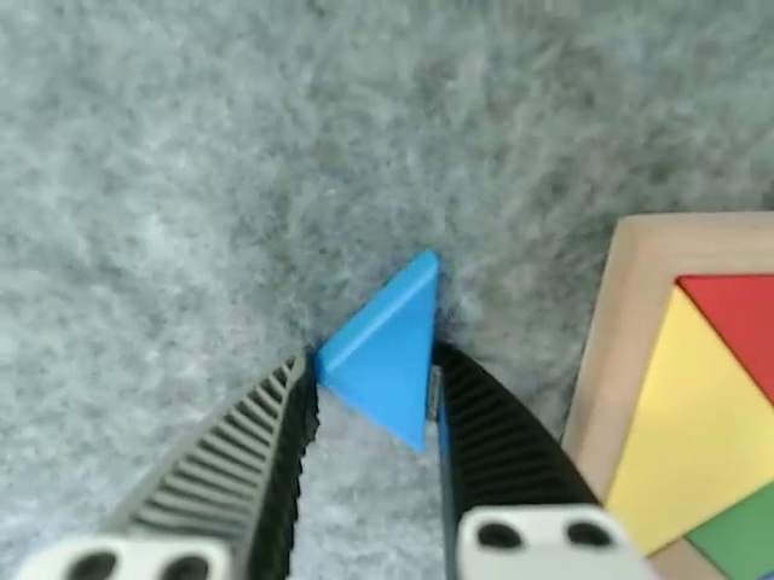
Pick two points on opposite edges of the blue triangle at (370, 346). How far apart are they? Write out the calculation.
Actual size ≈ 2.3 cm
Edges: (324, 343), (431, 352)
Apparent size = √((431 - 324)² + (352 - 343)²) = 107 px
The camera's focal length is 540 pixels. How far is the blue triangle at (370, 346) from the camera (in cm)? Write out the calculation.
Distance from the camera = focal length · actual size / apparent size = 540 · 2.3 / 107 = 11.6 cm
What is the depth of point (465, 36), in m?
0.087
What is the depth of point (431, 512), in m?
0.145
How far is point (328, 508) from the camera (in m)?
0.144
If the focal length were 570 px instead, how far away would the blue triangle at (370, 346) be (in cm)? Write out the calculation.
Distance from the camera = focal length · actual size / apparent size = 570 · 2.3 / 107 = 12.3 cm
